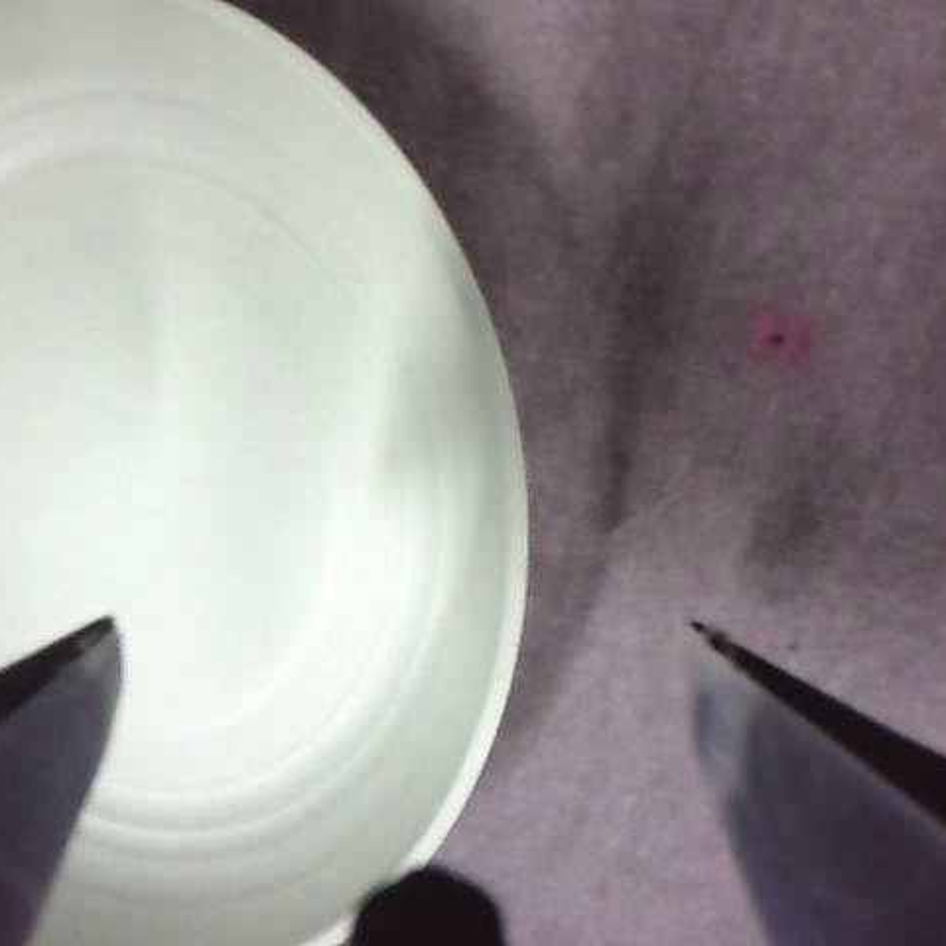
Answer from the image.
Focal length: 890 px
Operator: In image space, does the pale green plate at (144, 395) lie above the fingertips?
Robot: yes
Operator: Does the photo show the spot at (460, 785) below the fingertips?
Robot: yes
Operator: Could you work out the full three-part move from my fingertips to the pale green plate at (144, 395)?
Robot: 5.9 cm to the left, 1.8 cm up, 7.2 cm forward
